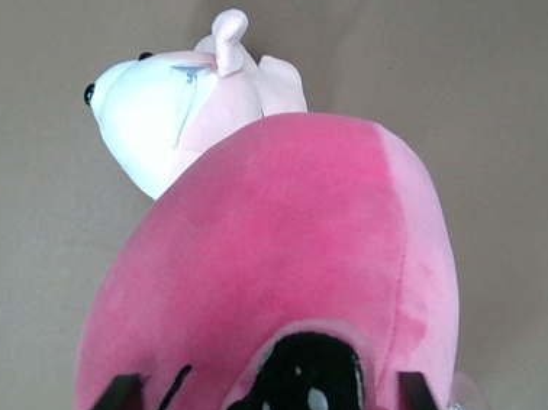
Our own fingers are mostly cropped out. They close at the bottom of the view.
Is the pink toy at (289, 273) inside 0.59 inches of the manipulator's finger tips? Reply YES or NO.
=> NO
